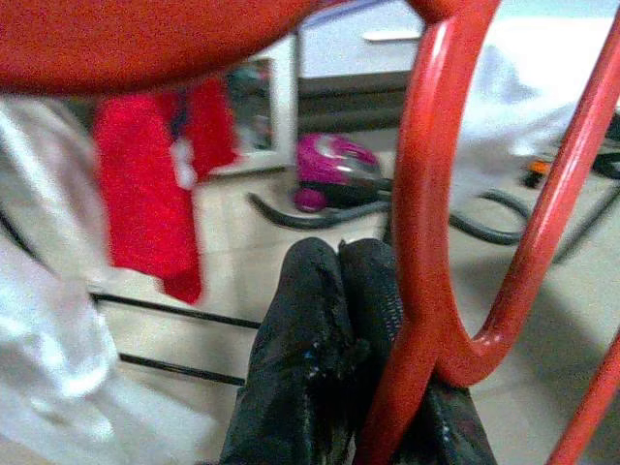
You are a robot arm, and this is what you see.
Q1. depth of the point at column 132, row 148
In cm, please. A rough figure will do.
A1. 29 cm.

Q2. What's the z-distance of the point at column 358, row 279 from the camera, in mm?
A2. It's about 73 mm away.

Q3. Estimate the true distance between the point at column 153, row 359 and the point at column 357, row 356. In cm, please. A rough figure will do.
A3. They're about 87 cm apart.

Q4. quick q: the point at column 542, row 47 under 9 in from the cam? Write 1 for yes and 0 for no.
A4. 0

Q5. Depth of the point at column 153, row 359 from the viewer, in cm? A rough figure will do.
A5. Close to 82 cm.

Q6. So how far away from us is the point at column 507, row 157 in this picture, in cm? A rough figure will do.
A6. 43 cm, roughly.

